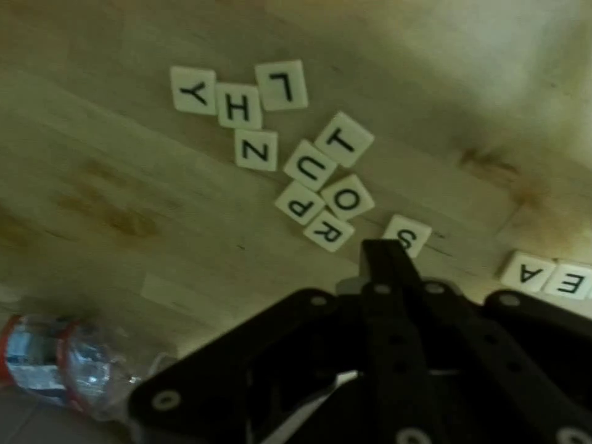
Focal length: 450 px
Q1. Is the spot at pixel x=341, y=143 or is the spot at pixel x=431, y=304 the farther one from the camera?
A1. spot at pixel x=341, y=143

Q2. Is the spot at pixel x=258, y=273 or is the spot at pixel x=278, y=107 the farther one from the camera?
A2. spot at pixel x=258, y=273

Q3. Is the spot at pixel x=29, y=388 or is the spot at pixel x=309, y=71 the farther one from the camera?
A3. spot at pixel x=29, y=388

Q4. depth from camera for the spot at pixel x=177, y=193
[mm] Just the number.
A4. 229

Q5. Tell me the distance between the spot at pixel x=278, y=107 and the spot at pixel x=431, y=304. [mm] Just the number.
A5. 105

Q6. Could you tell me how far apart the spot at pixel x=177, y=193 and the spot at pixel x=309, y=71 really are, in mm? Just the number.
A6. 93

